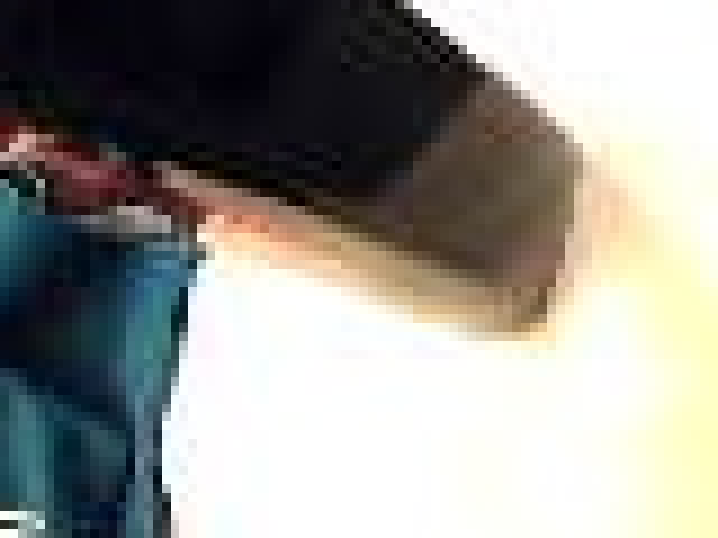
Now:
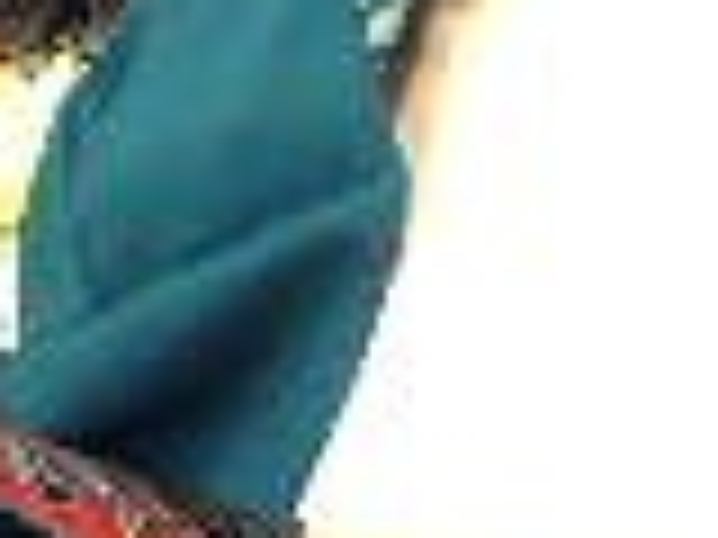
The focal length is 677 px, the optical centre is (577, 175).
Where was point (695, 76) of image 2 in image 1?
out of view
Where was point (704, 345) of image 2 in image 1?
out of view
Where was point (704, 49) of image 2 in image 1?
out of view
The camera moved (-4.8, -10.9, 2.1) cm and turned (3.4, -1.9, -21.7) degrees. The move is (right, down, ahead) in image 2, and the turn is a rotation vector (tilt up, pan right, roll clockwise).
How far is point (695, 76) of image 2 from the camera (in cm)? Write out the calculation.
Match in image 1: out of view, so can't triangulate
Depth ≈ 24.1 cm
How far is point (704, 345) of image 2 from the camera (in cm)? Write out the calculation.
Match in image 1: out of view, so can't triangulate
Depth ≈ 18.7 cm
